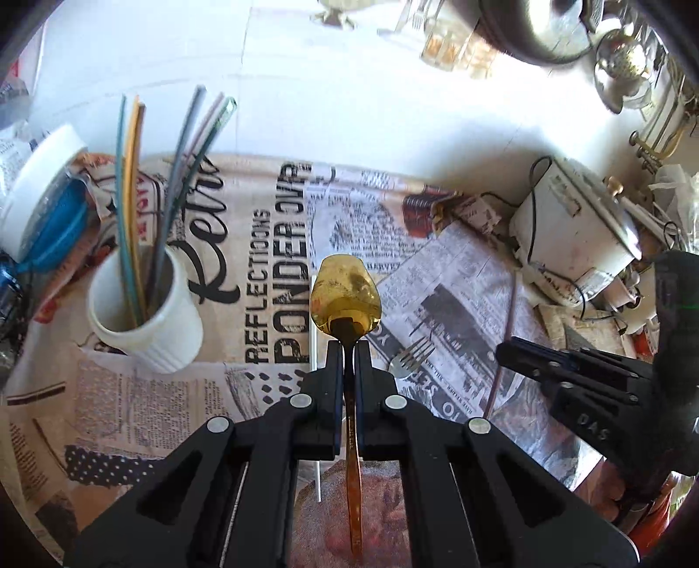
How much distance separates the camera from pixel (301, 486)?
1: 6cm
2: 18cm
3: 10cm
2: 18cm
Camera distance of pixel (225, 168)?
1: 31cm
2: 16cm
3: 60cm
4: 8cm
1: 31cm
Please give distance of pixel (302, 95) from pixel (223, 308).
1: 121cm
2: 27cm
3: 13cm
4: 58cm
2: 27cm
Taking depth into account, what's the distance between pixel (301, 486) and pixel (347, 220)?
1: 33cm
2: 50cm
1: 33cm
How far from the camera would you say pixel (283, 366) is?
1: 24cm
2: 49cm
1: 24cm
